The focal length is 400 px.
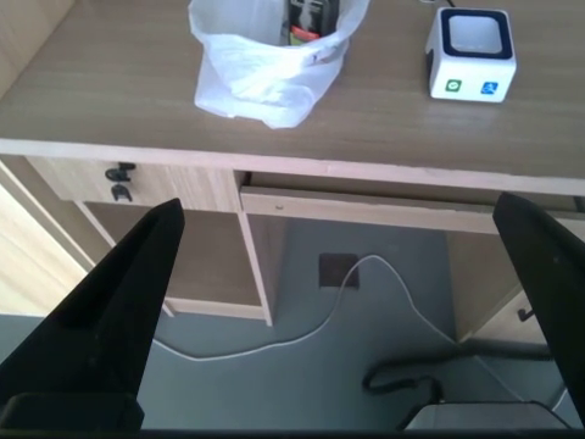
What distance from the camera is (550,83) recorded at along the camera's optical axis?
536 millimetres

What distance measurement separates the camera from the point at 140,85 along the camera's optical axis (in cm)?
54.5

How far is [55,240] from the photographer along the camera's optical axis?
674 mm

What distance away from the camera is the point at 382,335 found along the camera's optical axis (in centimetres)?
103.4

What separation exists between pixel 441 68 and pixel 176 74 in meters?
0.342

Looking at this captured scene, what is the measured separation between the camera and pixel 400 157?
1.519 feet

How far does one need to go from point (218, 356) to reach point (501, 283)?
67.1 cm

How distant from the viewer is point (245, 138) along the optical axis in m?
0.485

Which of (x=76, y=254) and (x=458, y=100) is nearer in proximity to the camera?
(x=458, y=100)

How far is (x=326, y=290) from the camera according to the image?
1111mm

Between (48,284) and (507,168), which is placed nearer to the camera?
(507,168)

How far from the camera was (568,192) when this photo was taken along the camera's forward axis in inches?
17.94

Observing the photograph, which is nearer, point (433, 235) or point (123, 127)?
point (123, 127)

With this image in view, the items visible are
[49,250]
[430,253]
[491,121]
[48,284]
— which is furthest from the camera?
[430,253]

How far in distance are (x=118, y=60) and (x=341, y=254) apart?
0.779m

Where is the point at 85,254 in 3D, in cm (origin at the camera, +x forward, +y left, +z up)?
(74.3, 37.3, -6.3)

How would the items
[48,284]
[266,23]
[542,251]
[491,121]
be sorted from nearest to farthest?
[542,251], [491,121], [266,23], [48,284]

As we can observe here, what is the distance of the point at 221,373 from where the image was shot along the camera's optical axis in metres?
0.994

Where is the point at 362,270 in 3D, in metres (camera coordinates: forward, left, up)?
(1.143, -0.196, -0.143)

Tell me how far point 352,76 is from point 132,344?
51.7 cm

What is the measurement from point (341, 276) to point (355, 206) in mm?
608

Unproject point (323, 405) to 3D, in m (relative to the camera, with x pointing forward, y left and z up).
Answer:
(0.944, -0.073, -0.434)

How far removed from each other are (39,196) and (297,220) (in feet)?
2.458
